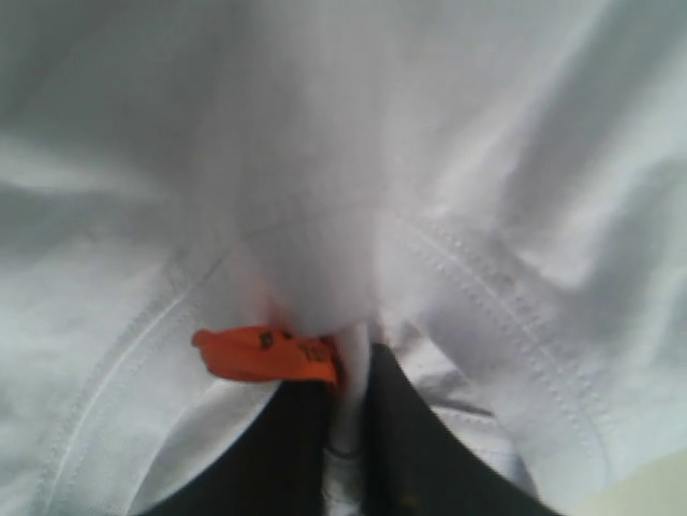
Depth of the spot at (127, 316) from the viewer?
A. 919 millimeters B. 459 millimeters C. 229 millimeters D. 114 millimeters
D.
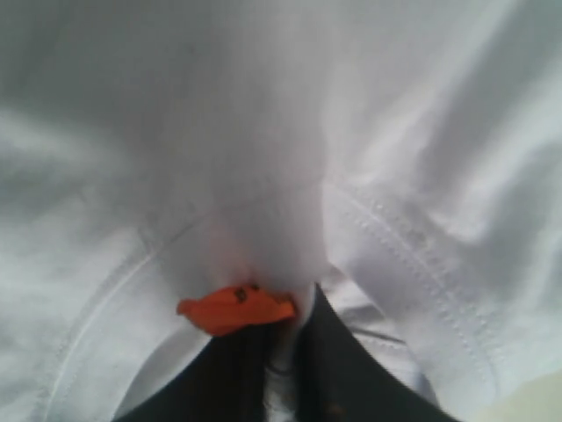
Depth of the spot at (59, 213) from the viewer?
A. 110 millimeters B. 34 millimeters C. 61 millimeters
A.
